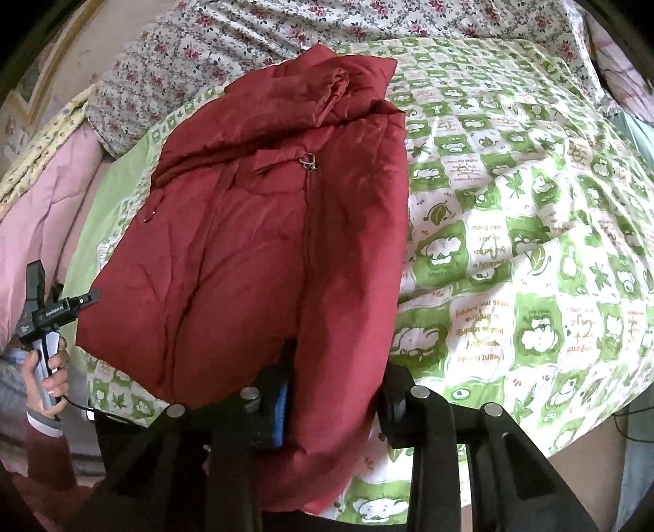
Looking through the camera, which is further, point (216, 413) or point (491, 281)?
point (491, 281)

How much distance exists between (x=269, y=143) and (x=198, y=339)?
249mm

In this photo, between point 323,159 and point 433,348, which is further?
point 323,159

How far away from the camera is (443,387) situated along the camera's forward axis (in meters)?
0.104

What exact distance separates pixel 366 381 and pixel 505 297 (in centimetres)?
9.0

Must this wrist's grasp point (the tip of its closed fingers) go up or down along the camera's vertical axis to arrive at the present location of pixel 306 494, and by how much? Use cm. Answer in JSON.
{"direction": "down", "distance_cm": 4.1}

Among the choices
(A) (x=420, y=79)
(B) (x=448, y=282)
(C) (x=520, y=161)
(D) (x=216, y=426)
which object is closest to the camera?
(D) (x=216, y=426)

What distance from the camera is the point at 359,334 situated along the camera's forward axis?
0.298 ft

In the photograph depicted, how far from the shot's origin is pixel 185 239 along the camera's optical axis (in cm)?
28.1

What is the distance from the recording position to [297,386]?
8.7 centimetres

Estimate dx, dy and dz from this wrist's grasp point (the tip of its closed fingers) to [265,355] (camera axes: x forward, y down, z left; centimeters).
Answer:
(2.9, 1.3, 4.6)

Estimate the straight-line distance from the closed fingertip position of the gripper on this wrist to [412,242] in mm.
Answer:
99

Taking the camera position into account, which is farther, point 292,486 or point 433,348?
point 433,348

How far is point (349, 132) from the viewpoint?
0.226m

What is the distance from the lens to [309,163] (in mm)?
239

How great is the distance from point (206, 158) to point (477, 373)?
416 mm

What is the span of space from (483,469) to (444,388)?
0.058 meters

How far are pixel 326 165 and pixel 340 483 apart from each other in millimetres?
236

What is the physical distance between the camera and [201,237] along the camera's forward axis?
0.263 m

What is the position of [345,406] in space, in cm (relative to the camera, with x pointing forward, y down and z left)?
(8.0, 4.4, -0.5)

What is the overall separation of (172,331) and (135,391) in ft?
0.457

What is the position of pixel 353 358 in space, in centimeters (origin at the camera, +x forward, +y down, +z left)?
(8.7, 2.8, -0.8)

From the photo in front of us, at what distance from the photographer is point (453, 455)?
49 mm

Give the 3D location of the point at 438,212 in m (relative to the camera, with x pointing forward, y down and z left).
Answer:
(0.184, -0.054, -0.086)

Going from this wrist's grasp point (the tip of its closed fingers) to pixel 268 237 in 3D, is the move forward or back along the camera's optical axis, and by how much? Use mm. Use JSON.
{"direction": "forward", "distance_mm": 69}

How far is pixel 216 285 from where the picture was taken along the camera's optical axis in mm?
203

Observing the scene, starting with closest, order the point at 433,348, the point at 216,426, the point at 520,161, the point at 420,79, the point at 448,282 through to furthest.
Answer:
the point at 216,426 < the point at 433,348 < the point at 448,282 < the point at 520,161 < the point at 420,79
